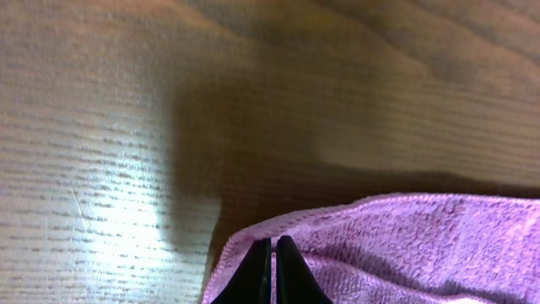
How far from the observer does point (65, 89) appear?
0.091 metres

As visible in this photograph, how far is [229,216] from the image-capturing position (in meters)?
0.111

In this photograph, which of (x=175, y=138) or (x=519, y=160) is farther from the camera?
(x=519, y=160)

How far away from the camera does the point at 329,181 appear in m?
0.117

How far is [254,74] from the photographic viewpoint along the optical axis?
0.101 meters

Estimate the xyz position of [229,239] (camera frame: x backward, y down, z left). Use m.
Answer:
(-0.105, 0.033, 0.016)

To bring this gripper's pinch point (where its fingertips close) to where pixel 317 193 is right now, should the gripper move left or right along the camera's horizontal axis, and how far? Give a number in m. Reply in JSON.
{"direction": "right", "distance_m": 0.020}

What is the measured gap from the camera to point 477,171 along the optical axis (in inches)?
5.15

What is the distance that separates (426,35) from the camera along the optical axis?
0.364 feet

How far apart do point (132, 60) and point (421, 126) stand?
118 millimetres

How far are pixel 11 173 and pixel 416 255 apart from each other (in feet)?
0.532

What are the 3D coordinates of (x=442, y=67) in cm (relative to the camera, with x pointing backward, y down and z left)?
(-11.5, -3.6, -7.2)

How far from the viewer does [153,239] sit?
10.7 cm

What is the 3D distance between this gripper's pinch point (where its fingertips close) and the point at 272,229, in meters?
0.010

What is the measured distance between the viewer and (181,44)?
94 millimetres

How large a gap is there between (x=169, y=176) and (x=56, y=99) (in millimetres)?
44

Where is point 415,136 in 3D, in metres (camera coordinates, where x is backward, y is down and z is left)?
(-0.120, -0.007, -0.063)

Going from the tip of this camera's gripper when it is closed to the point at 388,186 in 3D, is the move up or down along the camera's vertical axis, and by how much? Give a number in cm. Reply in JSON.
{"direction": "up", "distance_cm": 1.9}

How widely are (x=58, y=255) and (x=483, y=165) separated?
0.187 metres

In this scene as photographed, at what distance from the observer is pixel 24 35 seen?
0.280ft

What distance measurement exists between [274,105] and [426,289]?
0.370ft

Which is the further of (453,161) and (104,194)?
(453,161)

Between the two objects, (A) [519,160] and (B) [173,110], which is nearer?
(B) [173,110]

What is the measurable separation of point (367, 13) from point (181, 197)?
10.1 cm

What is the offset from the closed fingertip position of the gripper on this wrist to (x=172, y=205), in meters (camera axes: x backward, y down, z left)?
(-0.011, -0.013, 0.038)
